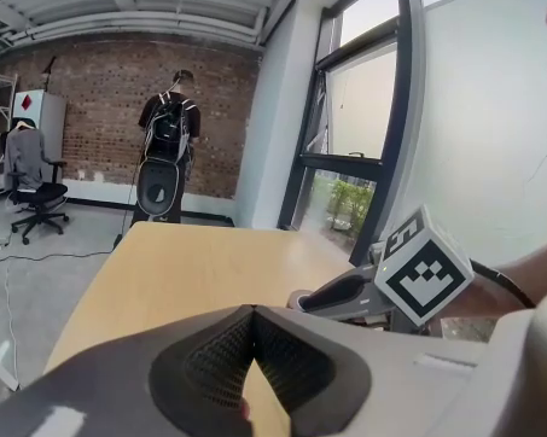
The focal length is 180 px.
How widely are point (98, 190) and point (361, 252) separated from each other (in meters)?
3.102

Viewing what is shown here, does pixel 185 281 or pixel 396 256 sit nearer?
pixel 396 256

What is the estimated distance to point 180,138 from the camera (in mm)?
1164

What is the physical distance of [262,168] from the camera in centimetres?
152.1

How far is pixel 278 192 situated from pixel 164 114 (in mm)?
1109

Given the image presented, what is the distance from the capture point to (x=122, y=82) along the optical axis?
1538 millimetres

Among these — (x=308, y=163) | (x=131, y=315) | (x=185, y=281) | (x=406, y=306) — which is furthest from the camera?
(x=308, y=163)

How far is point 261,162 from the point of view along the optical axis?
5.190 feet

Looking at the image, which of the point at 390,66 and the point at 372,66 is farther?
the point at 372,66

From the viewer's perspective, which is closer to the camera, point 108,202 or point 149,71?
point 149,71

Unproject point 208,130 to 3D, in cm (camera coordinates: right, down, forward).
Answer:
(-84.9, -117.3, 218.2)

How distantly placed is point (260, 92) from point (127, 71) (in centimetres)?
179.4

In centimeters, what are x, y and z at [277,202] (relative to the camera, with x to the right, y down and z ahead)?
(3.4, -14.6, 163.2)

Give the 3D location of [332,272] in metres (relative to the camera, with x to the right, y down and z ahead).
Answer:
(0.157, 0.141, 0.467)

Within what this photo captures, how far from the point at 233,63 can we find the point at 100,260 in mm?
2780

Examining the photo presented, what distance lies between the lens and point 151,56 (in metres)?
1.551

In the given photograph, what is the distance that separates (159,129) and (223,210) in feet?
5.394

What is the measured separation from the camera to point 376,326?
17.1 cm

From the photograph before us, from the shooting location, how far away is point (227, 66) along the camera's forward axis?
1953 millimetres

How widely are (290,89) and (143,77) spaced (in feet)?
6.454

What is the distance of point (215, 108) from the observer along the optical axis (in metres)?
2.106

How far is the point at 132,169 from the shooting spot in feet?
6.512

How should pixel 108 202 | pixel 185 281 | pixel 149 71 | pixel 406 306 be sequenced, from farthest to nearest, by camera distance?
pixel 108 202 → pixel 149 71 → pixel 185 281 → pixel 406 306
